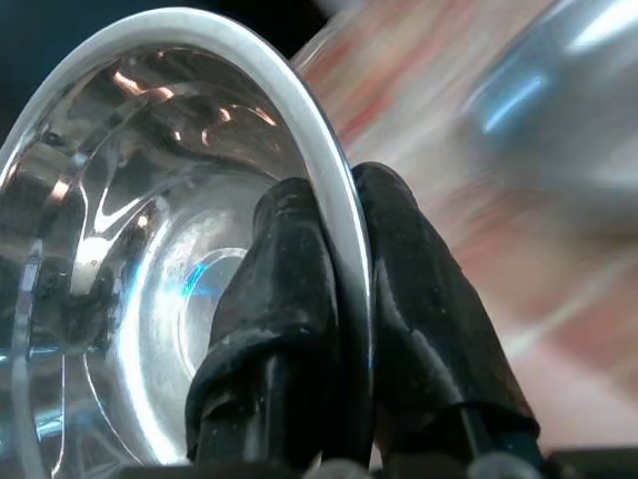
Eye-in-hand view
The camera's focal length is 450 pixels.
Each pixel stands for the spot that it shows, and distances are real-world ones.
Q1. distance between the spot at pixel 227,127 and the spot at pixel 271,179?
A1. 18 mm.

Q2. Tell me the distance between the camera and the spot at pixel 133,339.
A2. 143 mm.

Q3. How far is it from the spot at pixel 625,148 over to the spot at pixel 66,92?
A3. 206 mm.

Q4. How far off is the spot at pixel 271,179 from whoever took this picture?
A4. 121 mm.

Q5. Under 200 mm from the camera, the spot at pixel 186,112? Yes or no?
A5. Yes.

